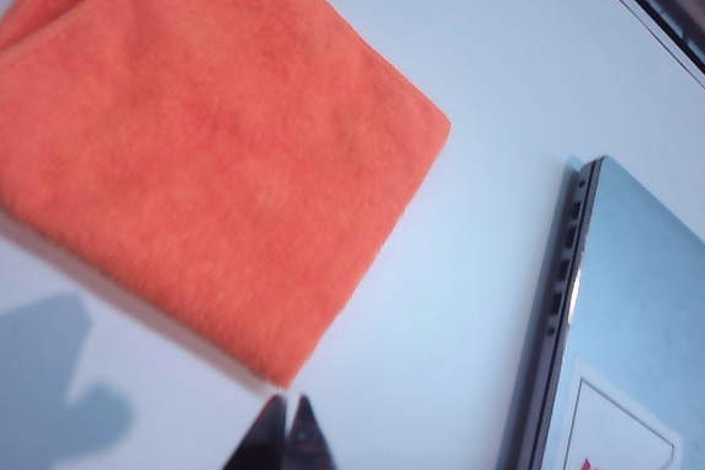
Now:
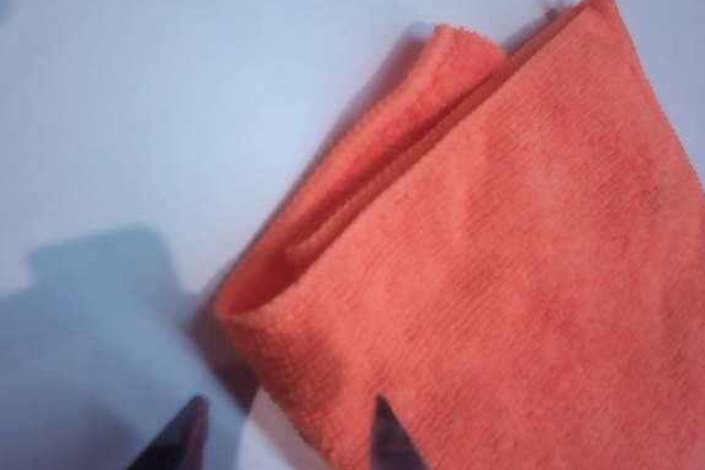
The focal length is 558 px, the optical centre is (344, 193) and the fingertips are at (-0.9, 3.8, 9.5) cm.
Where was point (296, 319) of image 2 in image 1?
out of view
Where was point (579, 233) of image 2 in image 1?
[236, 66]
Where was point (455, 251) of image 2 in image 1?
[117, 77]
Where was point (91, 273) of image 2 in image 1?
out of view
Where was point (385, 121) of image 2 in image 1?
out of view
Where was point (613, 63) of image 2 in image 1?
out of view
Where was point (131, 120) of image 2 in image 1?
out of view
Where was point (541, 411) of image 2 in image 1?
[217, 184]
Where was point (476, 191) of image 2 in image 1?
[129, 37]
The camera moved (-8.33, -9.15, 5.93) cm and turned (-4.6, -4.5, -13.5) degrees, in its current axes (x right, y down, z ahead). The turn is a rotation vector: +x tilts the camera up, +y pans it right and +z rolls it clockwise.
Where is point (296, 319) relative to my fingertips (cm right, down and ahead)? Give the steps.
Same point in image 1: out of view, so can't triangulate
Depth ≈ 11.9 cm
Right of the camera = (x - centre x) × depth / focal length = (296 - 344) × 11.9 / 558 = -1.0 cm
Down from the camera = (y - centre y) × depth / focal length = (319 - 193) × 11.9 / 558 = 2.7 cm
Offset = (right, down, depth) - fingertips = (-1.0, 2.7, 11.9) - (-0.9, 3.8, 9.5) = (-0.1, -1.1, 2.4) cm
Would the fingertips close on that exact spot? no
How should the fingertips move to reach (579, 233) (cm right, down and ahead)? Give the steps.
Same point in image 1: (236, 66)
Lens distortion: small
Corrected for the turn = (236, 66) rotated by (4.6, 4.5, 13.5) degrees = (317, 3)
Parallax in x = 317 - 579 = -262 px
Pixels from centre = 317 - 344 = -27 px
Depth = (focal length × move right - pixels from centre × move ahead) / parallax = (558 × (-8.33) - (-27) × 5.93) / (-262) = (-4648.14 - (-160.11)) / (-262) = -4488.03 / (-262) = 17.1 cm
Right of the camera = (x - centre x) × depth / focal length = (579 - 344) × 17.1 / 558 = 7.2 cm
Down from the camera = (y - centre y) × depth / focal length = (233 - 193) × 17.1 / 558 = 1.2 cm
Offset = (right, down, depth) - fingertips = (7.2, 1.2, 17.1) - (-0.9, 3.8, 9.5) = (8.1, -2.6, 7.6) cm
Would the fingertips close on that exact spot? no
